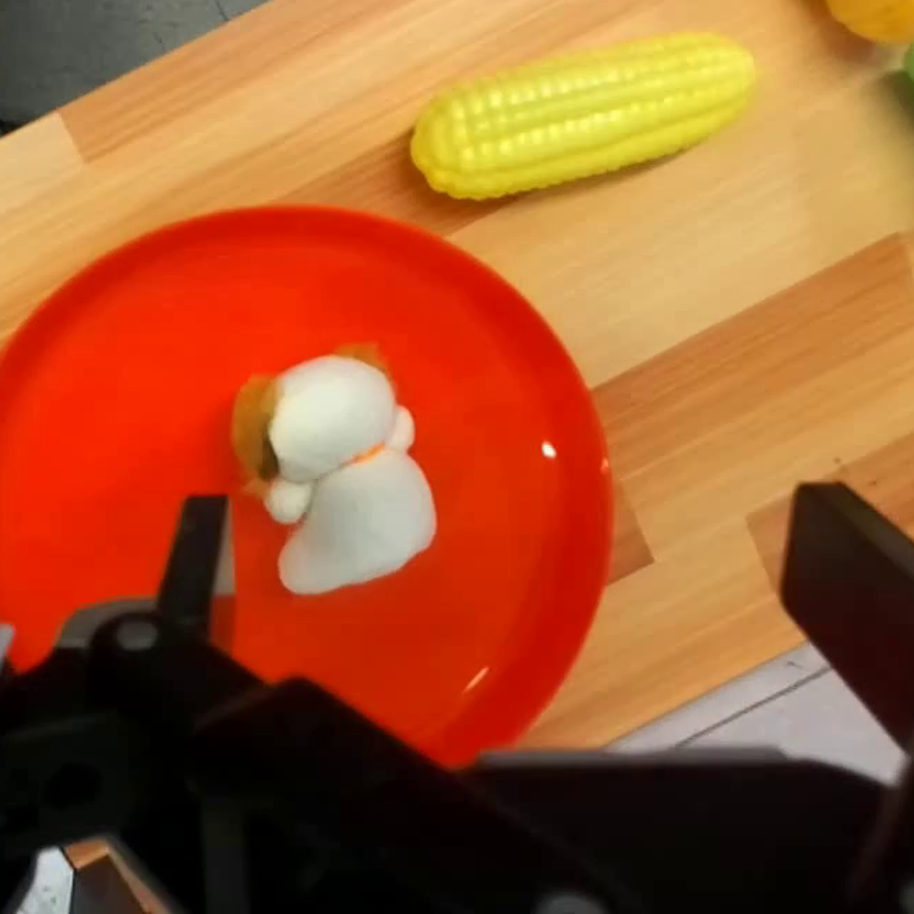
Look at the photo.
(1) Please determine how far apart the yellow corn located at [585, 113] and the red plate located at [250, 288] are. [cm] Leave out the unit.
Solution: 9.9
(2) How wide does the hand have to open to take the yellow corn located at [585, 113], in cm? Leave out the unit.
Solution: 3.1
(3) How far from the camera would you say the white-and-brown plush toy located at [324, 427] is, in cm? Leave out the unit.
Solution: 25.3
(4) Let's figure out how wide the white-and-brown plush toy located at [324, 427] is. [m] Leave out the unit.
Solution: 0.041
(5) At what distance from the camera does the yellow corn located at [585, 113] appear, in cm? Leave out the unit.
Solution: 26.3
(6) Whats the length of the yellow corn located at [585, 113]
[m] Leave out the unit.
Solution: 0.093
